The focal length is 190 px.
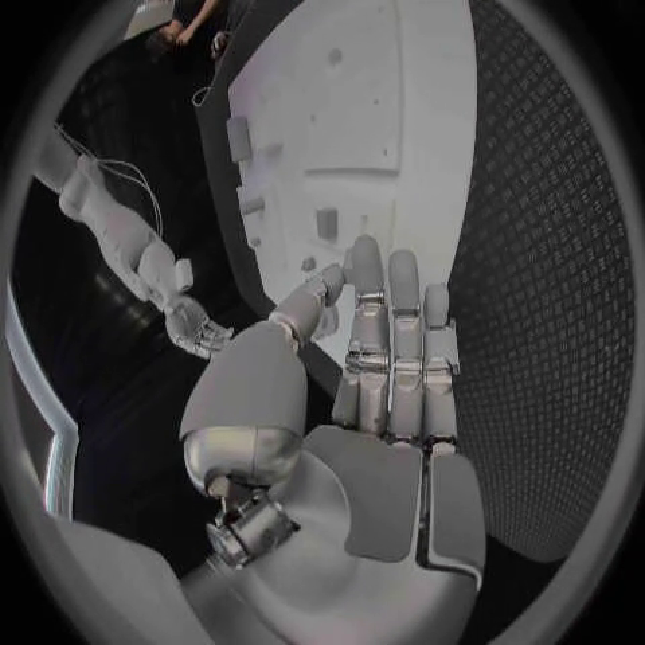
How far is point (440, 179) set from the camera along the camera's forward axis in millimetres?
95

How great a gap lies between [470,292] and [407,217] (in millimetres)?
67

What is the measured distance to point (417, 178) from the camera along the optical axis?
0.106m

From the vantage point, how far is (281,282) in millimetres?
331

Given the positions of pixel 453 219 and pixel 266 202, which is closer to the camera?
pixel 453 219

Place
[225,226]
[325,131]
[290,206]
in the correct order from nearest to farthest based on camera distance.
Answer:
[325,131]
[290,206]
[225,226]

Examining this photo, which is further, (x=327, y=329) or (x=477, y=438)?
(x=327, y=329)

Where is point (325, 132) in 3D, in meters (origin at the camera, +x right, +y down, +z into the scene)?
(0.001, -0.138, 0.132)

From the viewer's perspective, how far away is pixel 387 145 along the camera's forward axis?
0.338 ft

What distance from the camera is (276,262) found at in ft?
1.010

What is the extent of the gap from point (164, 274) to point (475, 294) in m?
0.471

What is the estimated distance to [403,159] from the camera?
4.19 inches

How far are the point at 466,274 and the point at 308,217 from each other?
171 mm

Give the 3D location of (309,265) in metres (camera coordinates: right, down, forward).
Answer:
(-0.018, -0.058, 0.227)

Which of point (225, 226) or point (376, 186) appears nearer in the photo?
point (376, 186)

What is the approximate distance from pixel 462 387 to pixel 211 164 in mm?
717

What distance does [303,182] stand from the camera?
18.7 cm

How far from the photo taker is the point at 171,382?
92.1 cm

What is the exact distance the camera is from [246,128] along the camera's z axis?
211mm

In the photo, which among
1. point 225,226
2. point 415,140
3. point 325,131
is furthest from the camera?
point 225,226

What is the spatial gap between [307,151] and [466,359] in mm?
222

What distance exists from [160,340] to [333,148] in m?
1.618

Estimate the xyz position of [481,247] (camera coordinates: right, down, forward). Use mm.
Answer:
(108, -41, 93)
